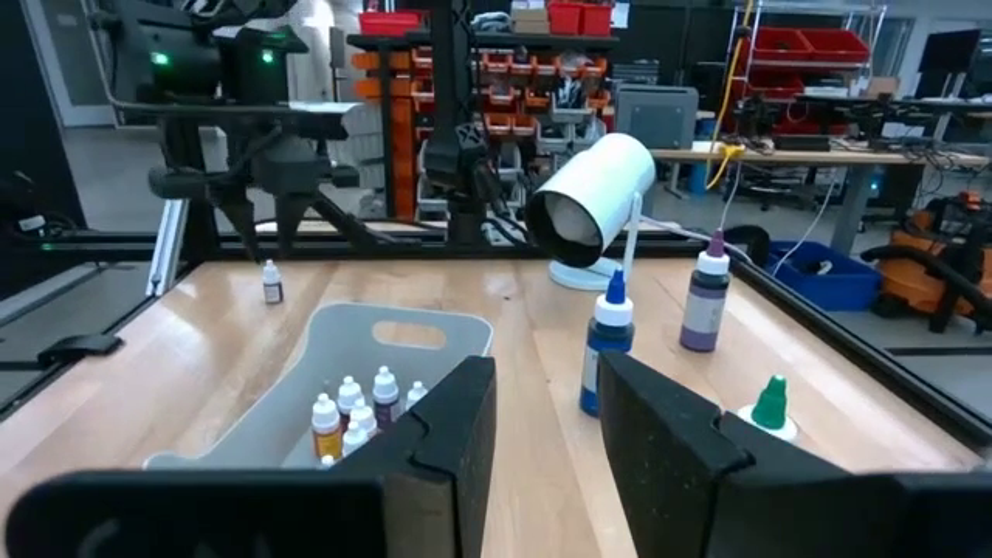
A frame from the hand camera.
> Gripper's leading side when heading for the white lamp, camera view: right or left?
right
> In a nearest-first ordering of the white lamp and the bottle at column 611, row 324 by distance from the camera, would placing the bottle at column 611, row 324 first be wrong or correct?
correct
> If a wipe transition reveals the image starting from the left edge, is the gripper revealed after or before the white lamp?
before
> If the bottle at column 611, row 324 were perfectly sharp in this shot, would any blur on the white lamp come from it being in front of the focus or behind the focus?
behind the focus
